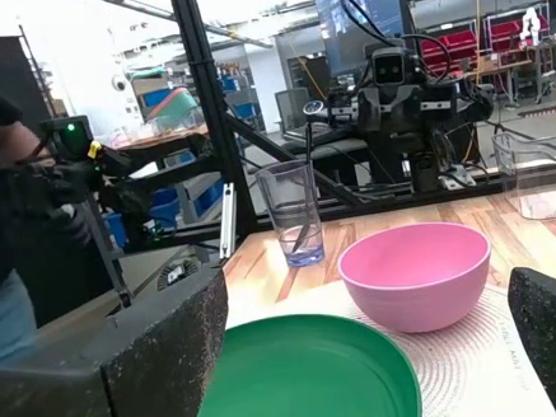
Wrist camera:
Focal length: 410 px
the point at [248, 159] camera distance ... 870mm
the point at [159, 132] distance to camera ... 2924mm
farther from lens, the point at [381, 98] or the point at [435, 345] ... the point at [381, 98]
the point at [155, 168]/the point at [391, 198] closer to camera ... the point at [391, 198]
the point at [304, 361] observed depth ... 384mm
